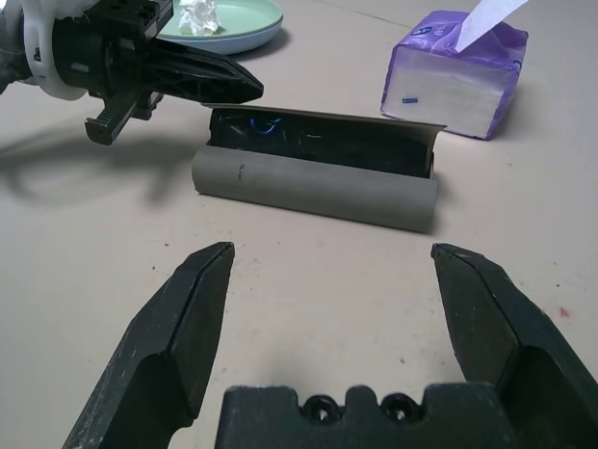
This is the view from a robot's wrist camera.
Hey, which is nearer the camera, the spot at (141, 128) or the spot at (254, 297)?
I'd say the spot at (254, 297).
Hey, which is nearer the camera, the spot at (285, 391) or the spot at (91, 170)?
I'd say the spot at (285, 391).
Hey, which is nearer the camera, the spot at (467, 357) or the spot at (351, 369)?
I'd say the spot at (467, 357).
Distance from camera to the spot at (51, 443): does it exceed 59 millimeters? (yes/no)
yes
